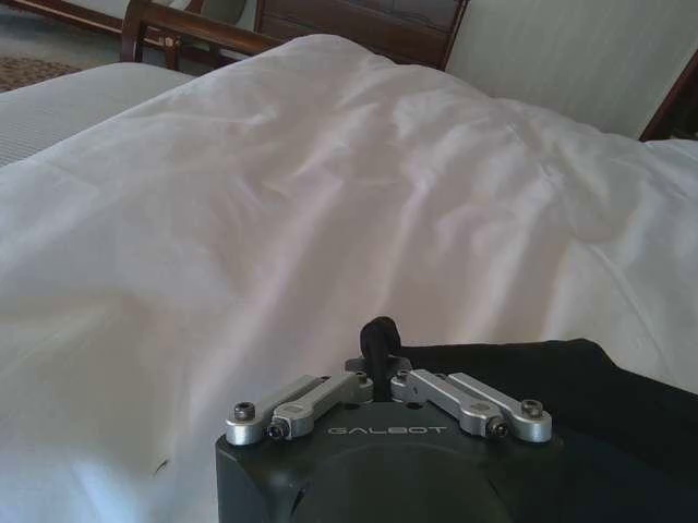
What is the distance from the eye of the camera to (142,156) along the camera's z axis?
30.3 centimetres

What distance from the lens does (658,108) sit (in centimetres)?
299.5

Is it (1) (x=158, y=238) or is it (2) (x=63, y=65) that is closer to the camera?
(1) (x=158, y=238)

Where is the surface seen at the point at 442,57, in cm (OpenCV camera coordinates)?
(53.5, -123.4, 250.9)

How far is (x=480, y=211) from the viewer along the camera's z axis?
43.5 cm

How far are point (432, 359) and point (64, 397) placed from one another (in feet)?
0.573

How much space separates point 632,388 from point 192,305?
26.8 cm

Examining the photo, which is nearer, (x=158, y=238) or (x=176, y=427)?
(x=176, y=427)

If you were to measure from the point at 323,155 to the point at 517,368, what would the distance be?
11.00 inches

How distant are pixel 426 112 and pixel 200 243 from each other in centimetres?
57.7

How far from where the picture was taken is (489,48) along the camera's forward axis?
9.527ft

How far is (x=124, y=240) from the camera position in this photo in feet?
0.769

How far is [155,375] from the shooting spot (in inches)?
7.14

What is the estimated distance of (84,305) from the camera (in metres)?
0.193

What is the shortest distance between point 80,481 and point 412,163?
0.442 metres

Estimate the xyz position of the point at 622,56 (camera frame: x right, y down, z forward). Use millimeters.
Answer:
(1810, -1414, 2851)

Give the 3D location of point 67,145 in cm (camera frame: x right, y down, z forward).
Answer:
(-19.7, -8.5, 29.6)

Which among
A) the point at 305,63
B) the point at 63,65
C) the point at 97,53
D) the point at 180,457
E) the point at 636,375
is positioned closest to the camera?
the point at 180,457

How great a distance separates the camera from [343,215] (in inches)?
13.61

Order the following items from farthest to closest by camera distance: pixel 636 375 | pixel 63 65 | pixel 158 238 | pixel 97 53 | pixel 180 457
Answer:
pixel 97 53 → pixel 63 65 → pixel 636 375 → pixel 158 238 → pixel 180 457

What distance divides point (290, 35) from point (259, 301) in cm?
268.4

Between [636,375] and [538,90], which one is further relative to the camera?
[538,90]

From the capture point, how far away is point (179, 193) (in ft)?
0.929
